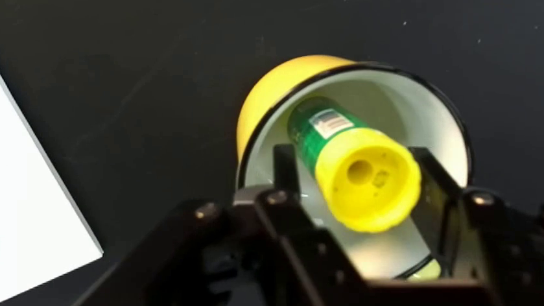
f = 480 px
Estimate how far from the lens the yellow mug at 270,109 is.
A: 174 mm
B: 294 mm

A

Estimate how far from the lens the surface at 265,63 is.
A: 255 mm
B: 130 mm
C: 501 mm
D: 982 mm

A

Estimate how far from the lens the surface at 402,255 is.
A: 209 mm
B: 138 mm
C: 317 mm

A

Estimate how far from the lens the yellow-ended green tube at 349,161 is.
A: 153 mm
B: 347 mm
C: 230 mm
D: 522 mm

A

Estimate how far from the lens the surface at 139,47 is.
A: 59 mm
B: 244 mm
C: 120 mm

B

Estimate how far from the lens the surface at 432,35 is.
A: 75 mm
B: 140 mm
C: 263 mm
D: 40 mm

C

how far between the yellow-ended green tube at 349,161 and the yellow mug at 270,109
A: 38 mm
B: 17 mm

A

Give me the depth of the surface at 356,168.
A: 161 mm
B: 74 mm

A

